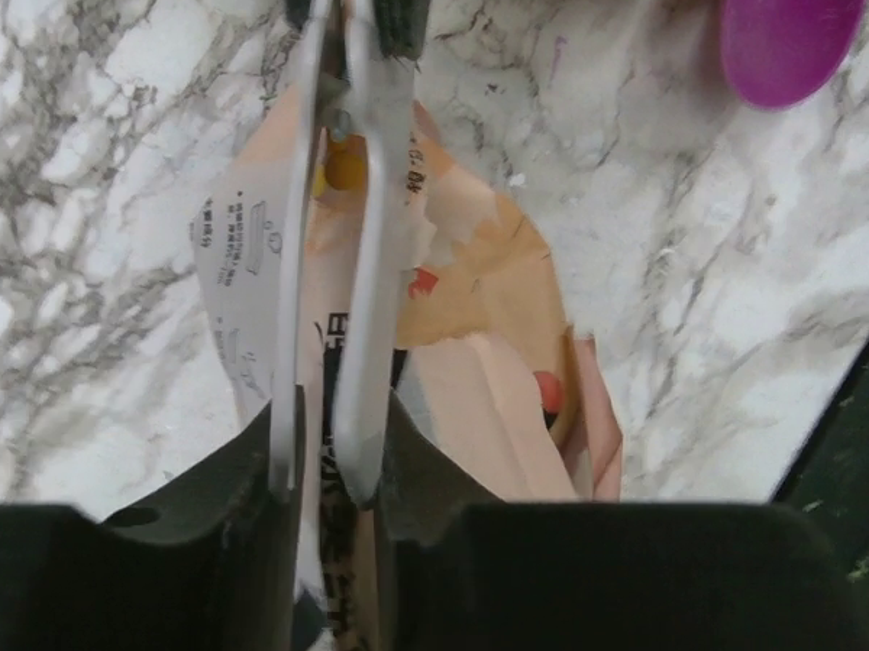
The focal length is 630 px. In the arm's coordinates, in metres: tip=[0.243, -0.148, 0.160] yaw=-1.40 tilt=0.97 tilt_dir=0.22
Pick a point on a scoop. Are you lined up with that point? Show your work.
Scoop: at (794, 3)
Spot straight below the gripper: (369, 387)
Gap right in the image: about 0.174 m
Gap up in the image: about 0.156 m
Image right, in the arm's axes = (cos(yaw), sin(yaw)) = (cos(-1.40), sin(-1.40)) = (0.170, -0.985)
Image up, in the arm's axes = (-sin(yaw), cos(yaw)) = (0.985, 0.170)
Move = gap right * image right + gap up * image up = 0.174 * (0.170, -0.985) + 0.156 * (0.985, 0.170) = (0.183, -0.145) m
Target = tip + move = (0.243, -0.148) + (0.183, -0.145) = (0.426, -0.293) m
Distance to move = sqrt(0.183^2 + (-0.145)^2) = 0.233 m
Lined up (within 0.02 m)? 0.233 >= 0.02, so no
